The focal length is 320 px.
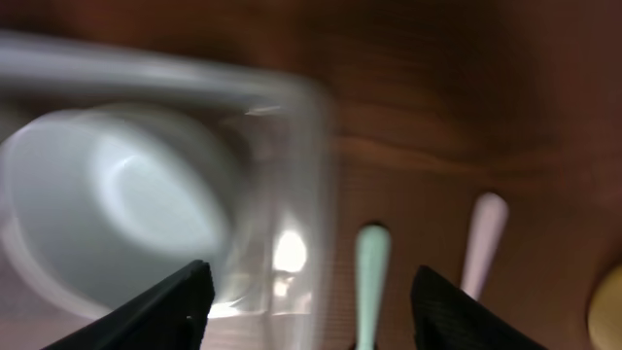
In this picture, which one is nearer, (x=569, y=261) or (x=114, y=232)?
(x=114, y=232)

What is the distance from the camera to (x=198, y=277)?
0.281 ft

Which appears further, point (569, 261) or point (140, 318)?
point (569, 261)

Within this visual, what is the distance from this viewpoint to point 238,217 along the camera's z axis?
0.762 feet

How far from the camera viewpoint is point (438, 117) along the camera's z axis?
0.797ft

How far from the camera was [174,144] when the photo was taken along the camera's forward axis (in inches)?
8.25

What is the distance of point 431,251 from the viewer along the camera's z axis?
26.3 cm

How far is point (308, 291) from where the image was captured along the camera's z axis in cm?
25.2

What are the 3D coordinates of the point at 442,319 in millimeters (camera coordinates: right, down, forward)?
(32, 34, 74)

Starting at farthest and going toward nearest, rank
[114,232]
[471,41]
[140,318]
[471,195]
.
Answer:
[471,195] → [471,41] → [114,232] → [140,318]

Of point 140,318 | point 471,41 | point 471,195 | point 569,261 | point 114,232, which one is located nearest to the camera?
point 140,318

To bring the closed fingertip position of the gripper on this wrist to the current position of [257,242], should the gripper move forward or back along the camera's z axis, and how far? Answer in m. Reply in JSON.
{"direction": "forward", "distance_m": 0.143}

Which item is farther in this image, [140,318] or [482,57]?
[482,57]

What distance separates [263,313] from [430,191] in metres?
0.165

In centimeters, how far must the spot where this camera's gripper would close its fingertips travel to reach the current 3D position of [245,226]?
14.7

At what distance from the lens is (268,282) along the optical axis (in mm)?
245

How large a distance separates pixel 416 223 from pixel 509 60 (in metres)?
0.146

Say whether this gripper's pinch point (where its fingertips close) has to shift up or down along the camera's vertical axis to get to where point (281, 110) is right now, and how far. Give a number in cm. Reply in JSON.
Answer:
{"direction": "up", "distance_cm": 8.0}

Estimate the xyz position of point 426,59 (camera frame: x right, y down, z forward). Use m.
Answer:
(0.088, -0.085, 0.233)

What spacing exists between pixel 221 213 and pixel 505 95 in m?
0.238

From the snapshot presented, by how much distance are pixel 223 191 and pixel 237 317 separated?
0.336 feet

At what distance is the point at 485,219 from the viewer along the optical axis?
0.855 ft

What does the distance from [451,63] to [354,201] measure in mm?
128

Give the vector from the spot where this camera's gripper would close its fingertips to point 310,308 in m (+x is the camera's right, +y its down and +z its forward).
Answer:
(0.002, 0.075, 0.160)

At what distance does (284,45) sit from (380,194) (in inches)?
5.17

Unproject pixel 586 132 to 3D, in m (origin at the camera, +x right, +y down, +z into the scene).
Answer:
(0.237, -0.035, 0.266)

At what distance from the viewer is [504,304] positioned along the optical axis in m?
0.285
